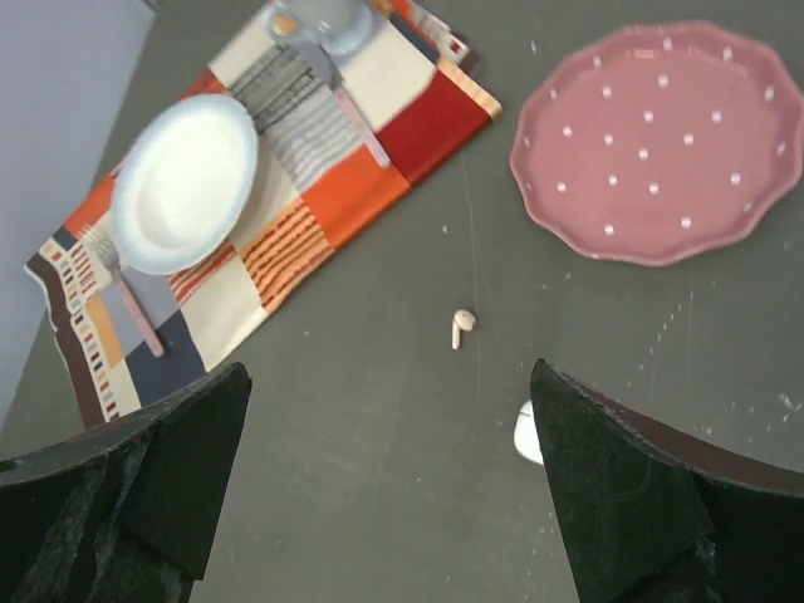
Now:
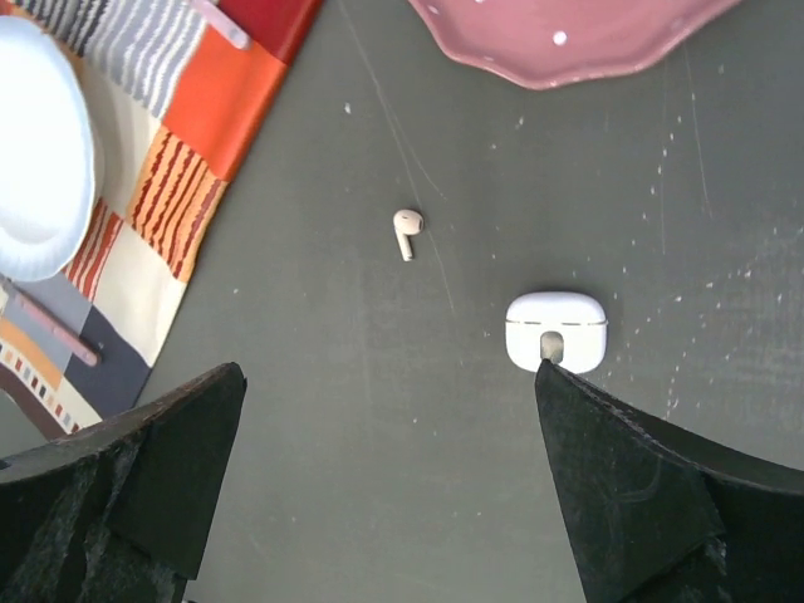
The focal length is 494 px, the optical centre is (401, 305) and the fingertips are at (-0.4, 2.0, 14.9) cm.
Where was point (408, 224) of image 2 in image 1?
[465, 321]
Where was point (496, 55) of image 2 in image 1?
[563, 226]
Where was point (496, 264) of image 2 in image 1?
[522, 371]
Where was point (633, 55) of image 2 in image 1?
[655, 255]
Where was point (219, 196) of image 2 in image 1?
[324, 258]
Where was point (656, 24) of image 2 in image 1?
[675, 240]
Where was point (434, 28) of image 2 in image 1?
[525, 197]
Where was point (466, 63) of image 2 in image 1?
[541, 225]
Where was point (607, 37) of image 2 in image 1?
[640, 238]
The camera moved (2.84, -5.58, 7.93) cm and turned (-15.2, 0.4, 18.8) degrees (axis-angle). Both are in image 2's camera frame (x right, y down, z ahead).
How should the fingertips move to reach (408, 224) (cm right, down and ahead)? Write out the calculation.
In image 1: (465, 321)
Lens distortion: small
With the camera's turn undone = (465, 321) rotated by (15.2, -0.4, -18.8) degrees = (443, 168)
Disparity in y = 168 − 224 = -56 px
Pixels from centre = 168 − 305 = -137 px
Depth = (focal length × move down − pixels from centre × move ahead) ÷ disparity = (494 × (-5.58) − (-137) × 7.93) ÷ (-56) = (-2756.52 − (-1086.41)) ÷ (-56) = -1670.11 ÷ (-56) = 29.8 cm
Right of the camera = (x − centre x) × depth ÷ focal length = (408 − 401) × 29.8 ÷ 494 = 0.4 cm
Down from the camera = (y − centre y) × depth ÷ focal length = (224 − 305) × 29.8 ÷ 494 = -4.9 cm
Offset = (right, down, depth) − fingertips = (0.4, -4.9, 29.8) − (-0.4, 2.0, 14.9) = (0.8, -6.9, 14.9) cm
Between the fingers? no
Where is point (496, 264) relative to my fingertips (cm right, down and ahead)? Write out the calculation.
In image 1: (522, 371)
Lens distortion: small
With the camera's turn undone = (522, 371) rotated by (15.2, -0.4, -18.8) degrees = (513, 199)
Disparity in y = 199 − 264 = -65 px
Pixels from centre = 199 − 305 = -106 px
Depth = (focal length × move down − pixels from centre × move ahead) ÷ disparity = (494 × (-5.58) − (-106) × 7.93) ÷ (-65) = (-2756.52 − (-840.58)) ÷ (-65) = -1915.94 ÷ (-65) = 29.5 cm
Right of the camera = (x − centre x) × depth ÷ focal length = (496 − 401) × 29.5 ÷ 494 = 5.7 cm
Down from the camera = (y − centre y) × depth ÷ focal length = (264 − 305) × 29.5 ÷ 494 = -2.4 cm
Offset = (right, down, depth) − fingertips = (5.7, -2.4, 29.5) − (-0.4, 2.0, 14.9) = (6.1, -4.4, 14.6) cm
Between the fingers? no
